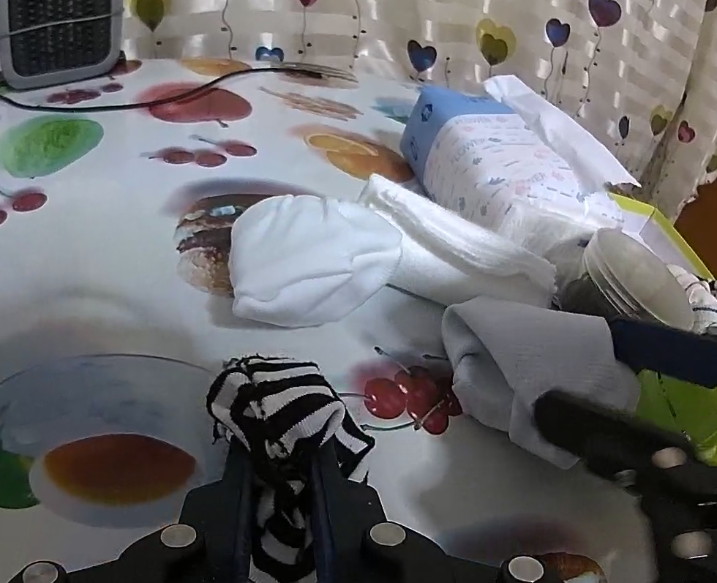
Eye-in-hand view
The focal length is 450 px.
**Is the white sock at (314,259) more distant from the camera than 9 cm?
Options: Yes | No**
Yes

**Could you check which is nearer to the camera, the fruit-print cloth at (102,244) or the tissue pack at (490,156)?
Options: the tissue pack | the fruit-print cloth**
the fruit-print cloth

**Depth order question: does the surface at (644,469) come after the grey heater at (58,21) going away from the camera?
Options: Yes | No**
No

